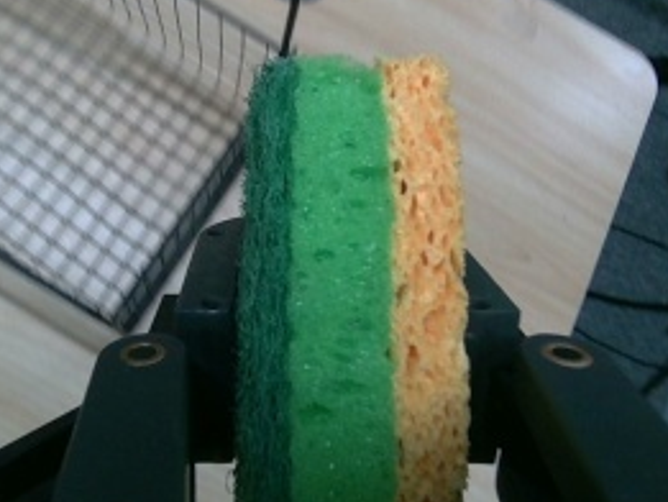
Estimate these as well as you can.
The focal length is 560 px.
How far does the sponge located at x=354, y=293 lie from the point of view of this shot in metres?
Approximately 0.065 m.
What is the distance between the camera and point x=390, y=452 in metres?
Approximately 0.064 m.
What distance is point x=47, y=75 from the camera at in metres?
Approximately 0.292 m.
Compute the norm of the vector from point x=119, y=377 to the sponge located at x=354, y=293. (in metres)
Approximately 0.031 m.
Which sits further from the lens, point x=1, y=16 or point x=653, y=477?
Point x=1, y=16.
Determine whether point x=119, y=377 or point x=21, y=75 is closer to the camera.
Point x=119, y=377.
